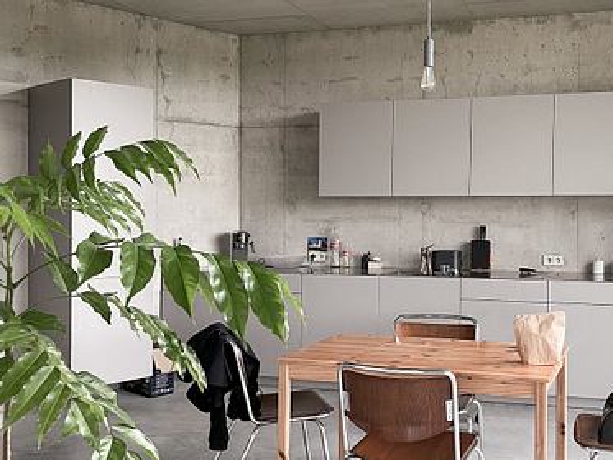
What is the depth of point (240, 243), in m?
8.039
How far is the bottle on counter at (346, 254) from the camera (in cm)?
789.8
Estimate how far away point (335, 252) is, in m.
7.930
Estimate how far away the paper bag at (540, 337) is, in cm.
383.0
